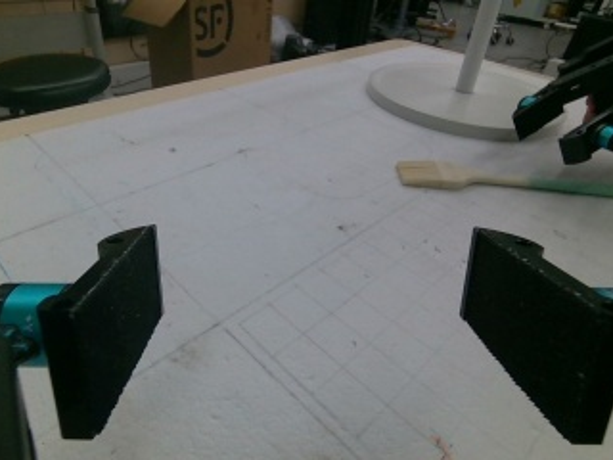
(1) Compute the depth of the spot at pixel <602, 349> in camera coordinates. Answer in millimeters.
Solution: 69
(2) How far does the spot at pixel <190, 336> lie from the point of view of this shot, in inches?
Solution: 7.4
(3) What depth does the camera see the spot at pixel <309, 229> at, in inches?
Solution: 10.3
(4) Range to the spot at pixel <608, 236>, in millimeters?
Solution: 292
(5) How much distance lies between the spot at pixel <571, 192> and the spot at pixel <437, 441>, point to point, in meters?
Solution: 0.255
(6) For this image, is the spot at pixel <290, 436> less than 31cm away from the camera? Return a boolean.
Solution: True
